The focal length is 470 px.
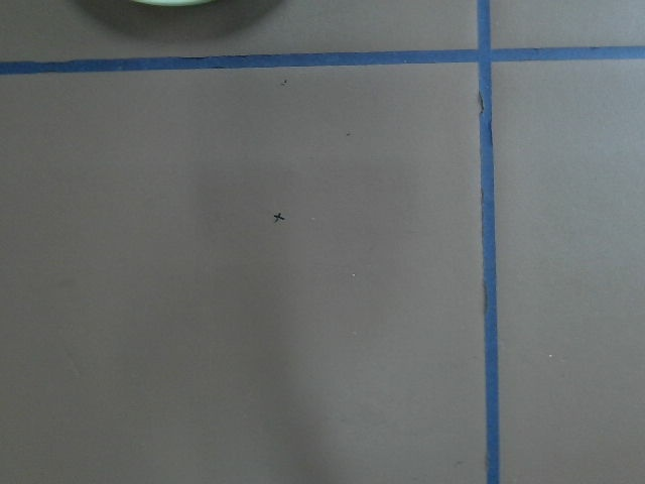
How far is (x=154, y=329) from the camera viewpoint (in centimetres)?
36.7

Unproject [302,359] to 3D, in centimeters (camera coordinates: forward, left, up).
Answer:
(36.8, 1.7, -9.4)

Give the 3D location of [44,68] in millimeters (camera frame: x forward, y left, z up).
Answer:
(367, 221, 136)

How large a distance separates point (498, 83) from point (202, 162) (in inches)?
9.56

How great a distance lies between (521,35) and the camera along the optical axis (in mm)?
370

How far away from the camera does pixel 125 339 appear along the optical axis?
36.7 cm

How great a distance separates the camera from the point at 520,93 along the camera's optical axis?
0.369 metres

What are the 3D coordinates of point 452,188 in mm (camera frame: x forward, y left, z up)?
(369, -101, 42)

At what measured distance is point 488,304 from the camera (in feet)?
1.210

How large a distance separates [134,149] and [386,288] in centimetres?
22.7

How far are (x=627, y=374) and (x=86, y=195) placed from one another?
0.452m

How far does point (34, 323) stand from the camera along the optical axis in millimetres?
366

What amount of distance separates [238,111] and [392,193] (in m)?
0.138

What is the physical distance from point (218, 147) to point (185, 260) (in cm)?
9.3

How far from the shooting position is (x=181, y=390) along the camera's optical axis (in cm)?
36.7

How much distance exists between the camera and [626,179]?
370mm

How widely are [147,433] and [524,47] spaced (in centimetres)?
42.6

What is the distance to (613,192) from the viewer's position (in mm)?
370
